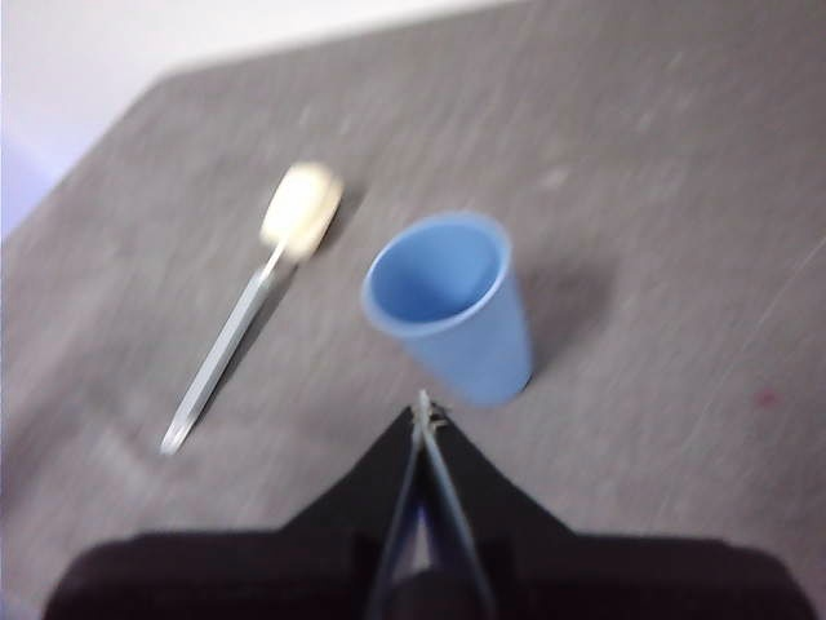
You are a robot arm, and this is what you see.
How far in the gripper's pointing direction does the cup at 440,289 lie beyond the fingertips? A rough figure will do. approximately 24 cm
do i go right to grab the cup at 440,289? yep
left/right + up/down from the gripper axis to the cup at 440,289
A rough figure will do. right: 1 cm, then down: 5 cm
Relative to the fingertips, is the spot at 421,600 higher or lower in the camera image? lower
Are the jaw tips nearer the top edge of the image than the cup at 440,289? nope
